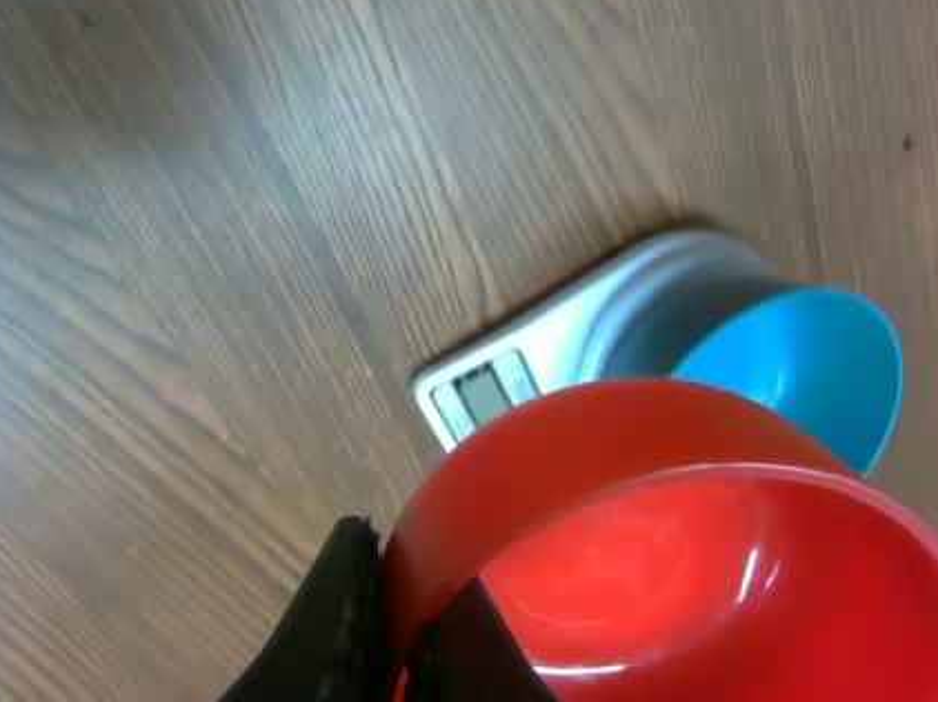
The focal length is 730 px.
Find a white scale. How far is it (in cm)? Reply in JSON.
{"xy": [614, 327], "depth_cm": 38.3}
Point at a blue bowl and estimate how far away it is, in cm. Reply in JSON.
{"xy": [801, 354], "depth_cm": 41.1}
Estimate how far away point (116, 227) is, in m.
0.33
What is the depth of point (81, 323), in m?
0.34
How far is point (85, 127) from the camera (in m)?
0.31
